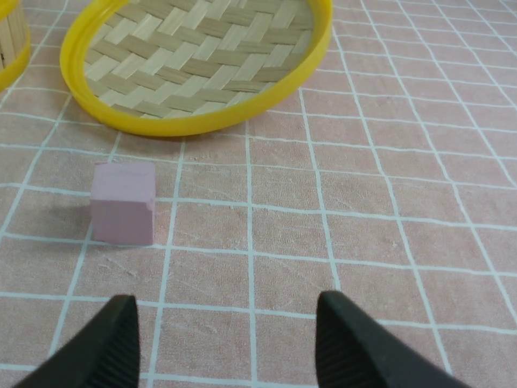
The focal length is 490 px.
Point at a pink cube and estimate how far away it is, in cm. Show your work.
Pixel: (123, 185)
Edge pixels: (123, 163), (123, 244)
Apparent size = 244 - 163 = 81 px
True size ~ 4.7 cm
Depth = focal length * true size / apparent size = 490 * 4.7 / 81 = 28.4 cm
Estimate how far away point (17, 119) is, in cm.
37.1
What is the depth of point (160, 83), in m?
0.402
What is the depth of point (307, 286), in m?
0.271
